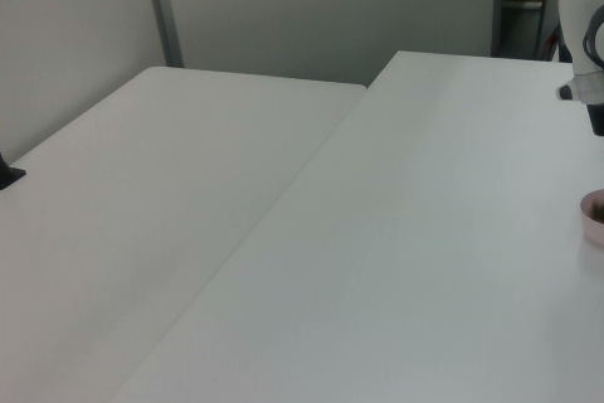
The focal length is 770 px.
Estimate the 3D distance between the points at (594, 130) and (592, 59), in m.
0.116
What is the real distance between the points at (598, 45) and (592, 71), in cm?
11.7
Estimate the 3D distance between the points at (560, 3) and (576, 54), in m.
0.077
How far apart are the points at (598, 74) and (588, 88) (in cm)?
2.7
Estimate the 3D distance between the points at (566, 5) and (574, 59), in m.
0.081
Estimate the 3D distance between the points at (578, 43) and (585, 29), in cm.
2.3
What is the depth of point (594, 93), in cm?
112.3
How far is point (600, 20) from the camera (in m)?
0.987
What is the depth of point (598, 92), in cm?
111.9
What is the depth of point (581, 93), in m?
1.145
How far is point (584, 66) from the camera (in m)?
1.114
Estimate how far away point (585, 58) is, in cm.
110.8
